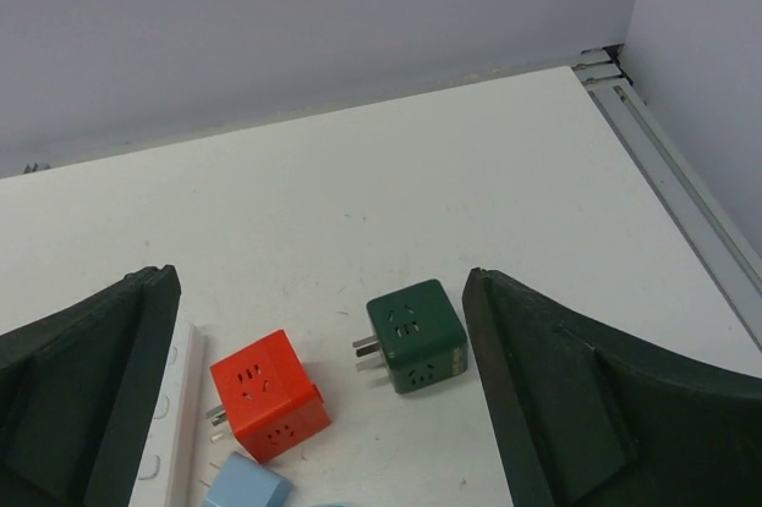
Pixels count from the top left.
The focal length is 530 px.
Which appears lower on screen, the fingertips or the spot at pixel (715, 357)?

The spot at pixel (715, 357)

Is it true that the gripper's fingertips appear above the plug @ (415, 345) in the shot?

Yep

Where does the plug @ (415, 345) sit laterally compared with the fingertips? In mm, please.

right 60

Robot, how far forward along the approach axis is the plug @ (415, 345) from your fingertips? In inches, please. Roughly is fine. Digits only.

3

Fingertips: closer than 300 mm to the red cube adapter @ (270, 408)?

Yep

